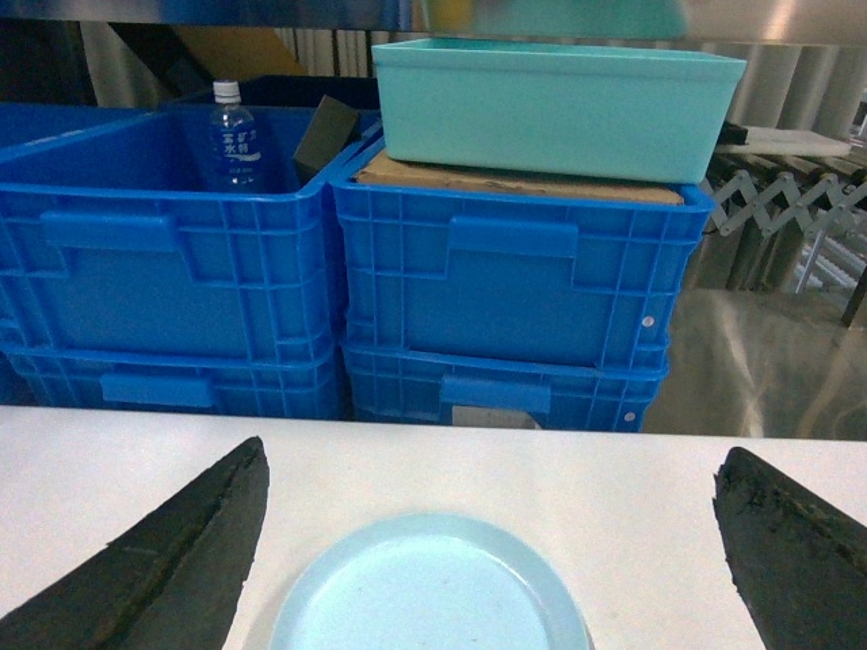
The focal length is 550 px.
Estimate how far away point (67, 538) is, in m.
0.387
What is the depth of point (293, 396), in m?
0.504
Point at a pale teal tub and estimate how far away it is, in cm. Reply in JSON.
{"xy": [556, 102], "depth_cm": 45.8}
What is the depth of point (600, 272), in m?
0.455
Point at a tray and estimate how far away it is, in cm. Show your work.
Location: (431, 587)
Endpoints: (295, 581), (561, 581)
Size in the image = 561 − 295 = 266 px
True size ≈ 17.2 cm
Distance from the camera = focal length × true size / size in the image = 550 × 17.2 / 266 = 35.6 cm
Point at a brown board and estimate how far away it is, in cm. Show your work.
Location: (515, 180)
Endpoints: (365, 166), (668, 188)
Size in the image = √((668 − 365)² + (188 − 166)²) = 304 px
True size ≈ 27.1 cm
Distance from the camera = focal length × true size / size in the image = 550 × 27.1 / 304 = 49.0 cm
